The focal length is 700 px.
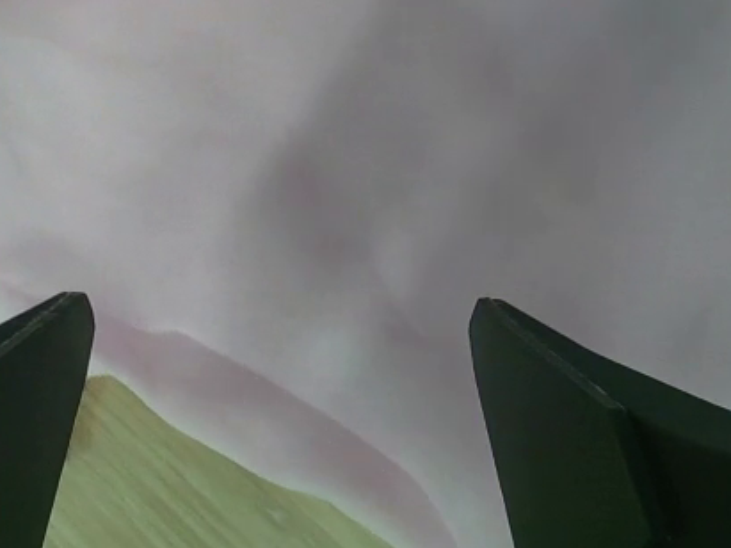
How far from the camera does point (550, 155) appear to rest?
0.616 feet

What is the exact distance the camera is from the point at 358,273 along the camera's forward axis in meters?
0.207

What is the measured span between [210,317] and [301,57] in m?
0.086

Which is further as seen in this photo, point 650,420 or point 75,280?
point 75,280

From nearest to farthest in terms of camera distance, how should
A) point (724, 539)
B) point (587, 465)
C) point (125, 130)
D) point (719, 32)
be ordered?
1. point (724, 539)
2. point (587, 465)
3. point (719, 32)
4. point (125, 130)

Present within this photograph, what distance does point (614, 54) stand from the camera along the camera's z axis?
7.11 inches

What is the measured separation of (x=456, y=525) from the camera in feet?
0.685

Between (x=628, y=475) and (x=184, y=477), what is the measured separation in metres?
0.178

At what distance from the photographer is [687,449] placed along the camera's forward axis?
0.077 m

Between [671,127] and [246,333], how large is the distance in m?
0.132

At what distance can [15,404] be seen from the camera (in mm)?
107

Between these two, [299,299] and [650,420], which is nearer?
[650,420]

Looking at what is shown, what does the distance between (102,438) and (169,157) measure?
0.103m

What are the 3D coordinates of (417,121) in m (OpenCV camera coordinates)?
(0.014, -0.043, 0.196)

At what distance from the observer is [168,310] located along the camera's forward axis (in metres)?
0.226

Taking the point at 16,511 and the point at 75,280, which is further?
the point at 75,280

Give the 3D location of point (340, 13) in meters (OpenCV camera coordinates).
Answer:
(-0.007, -0.075, 0.198)

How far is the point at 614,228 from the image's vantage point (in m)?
0.186

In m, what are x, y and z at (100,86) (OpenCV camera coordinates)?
(-0.089, -0.063, 0.223)

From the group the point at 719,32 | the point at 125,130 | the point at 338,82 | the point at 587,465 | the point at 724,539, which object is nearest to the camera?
the point at 724,539

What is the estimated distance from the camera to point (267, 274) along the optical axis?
21.5 cm

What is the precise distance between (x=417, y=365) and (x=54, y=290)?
131mm

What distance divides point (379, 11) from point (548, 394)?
12.6 cm
